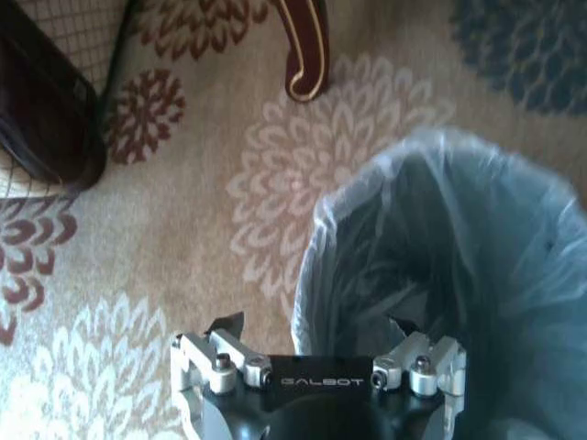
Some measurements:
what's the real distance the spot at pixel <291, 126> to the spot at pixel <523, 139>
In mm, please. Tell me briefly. Straight line: 428 millimeters.
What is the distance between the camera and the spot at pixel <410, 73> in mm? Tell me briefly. It's roughly 603 millimeters from the lens.
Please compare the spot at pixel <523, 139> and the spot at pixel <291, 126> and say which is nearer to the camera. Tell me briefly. The closer one is the spot at pixel <523, 139>.
